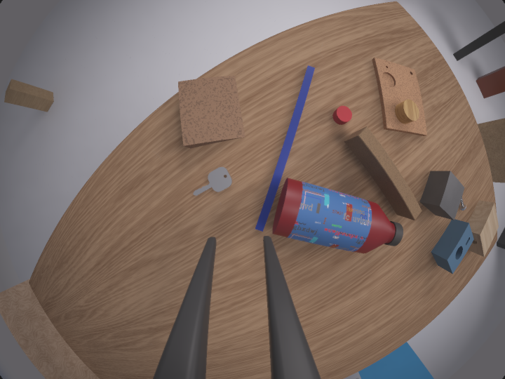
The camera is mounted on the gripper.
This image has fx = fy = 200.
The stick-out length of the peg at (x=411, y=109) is 2.1 cm.
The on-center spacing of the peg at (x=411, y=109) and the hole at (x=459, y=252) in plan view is 24.2 cm.
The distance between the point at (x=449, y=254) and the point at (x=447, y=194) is 10.2 cm.
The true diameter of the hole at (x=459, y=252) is 2.3 cm.
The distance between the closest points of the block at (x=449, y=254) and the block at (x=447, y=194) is 4.8 cm.
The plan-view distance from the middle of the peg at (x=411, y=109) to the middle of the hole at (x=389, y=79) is 5.4 cm.
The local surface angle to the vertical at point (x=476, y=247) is 0 deg.
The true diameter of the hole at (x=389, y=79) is 2.5 cm.
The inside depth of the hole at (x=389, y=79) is 0.4 cm.
